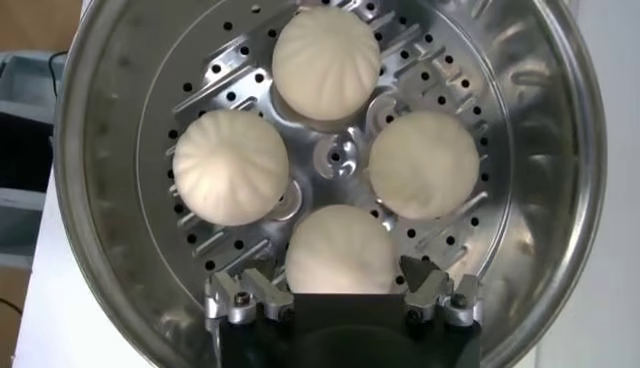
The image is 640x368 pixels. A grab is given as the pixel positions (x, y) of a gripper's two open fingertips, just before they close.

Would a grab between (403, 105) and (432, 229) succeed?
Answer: Yes

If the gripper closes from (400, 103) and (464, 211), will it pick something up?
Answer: Yes

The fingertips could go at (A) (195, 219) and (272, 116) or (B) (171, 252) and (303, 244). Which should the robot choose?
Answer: A

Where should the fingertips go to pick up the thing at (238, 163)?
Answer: [[212, 231], [257, 106]]

